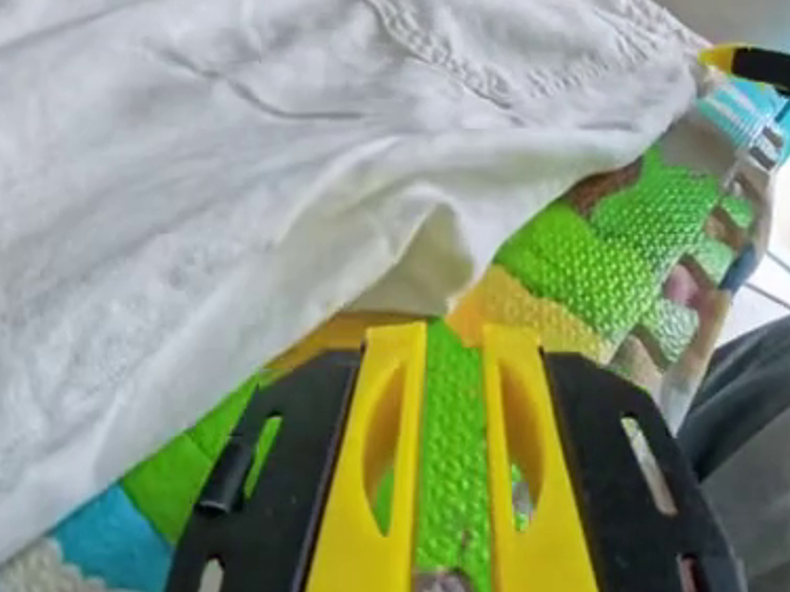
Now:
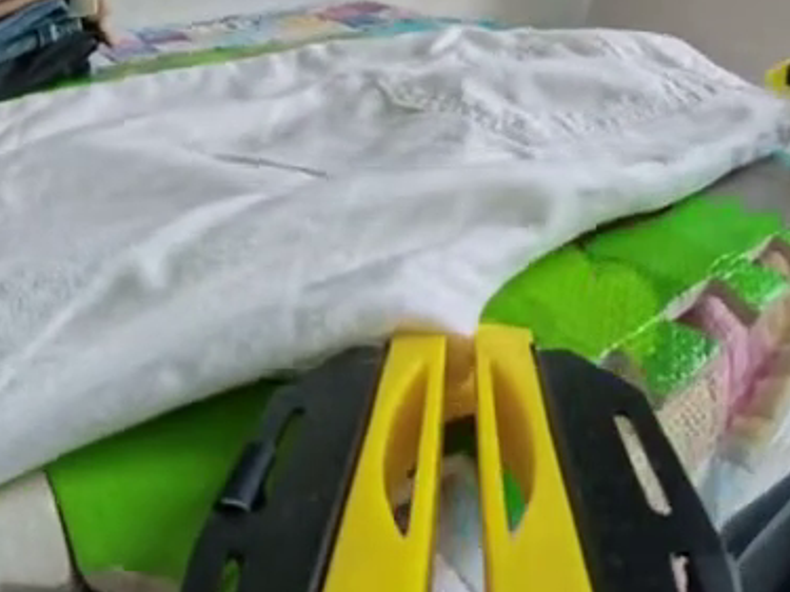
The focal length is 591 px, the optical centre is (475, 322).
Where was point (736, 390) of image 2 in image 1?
[675, 327]
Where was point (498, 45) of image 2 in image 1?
out of view
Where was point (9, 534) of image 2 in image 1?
hidden
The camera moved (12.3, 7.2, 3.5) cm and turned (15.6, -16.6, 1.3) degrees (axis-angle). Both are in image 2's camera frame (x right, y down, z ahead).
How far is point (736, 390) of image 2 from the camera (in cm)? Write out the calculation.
Match in image 1: (675, 327)
Lens distortion: too large to triangulate
Depth ≈ 33.8 cm
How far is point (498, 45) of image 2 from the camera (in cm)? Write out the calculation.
Match in image 1: out of view, so can't triangulate
Depth ≈ 57.1 cm
